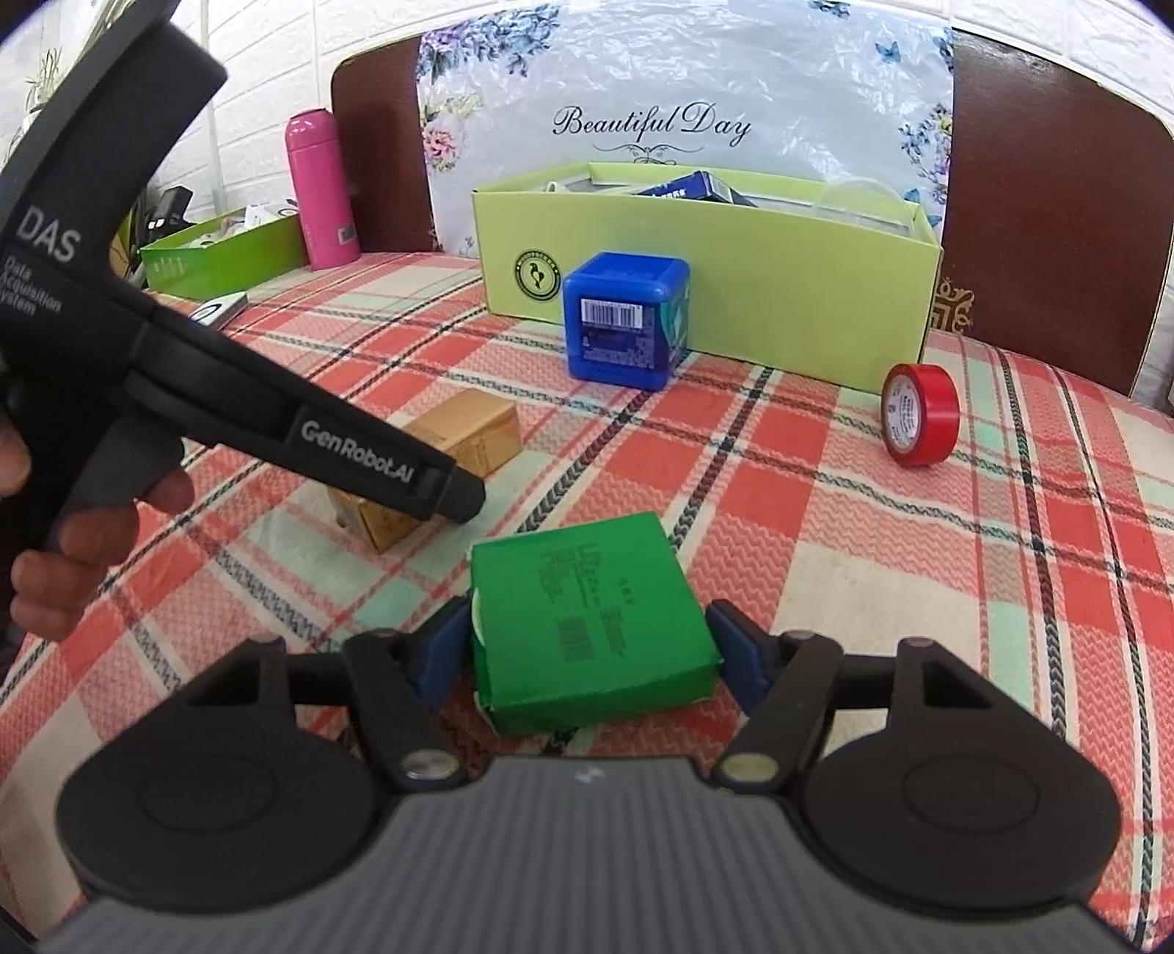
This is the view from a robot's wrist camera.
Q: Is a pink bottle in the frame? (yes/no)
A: Yes
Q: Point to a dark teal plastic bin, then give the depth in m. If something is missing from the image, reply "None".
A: None
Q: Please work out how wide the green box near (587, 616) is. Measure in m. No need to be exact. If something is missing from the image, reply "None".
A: ~0.06 metres
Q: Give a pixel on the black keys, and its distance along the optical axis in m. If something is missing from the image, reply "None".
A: None
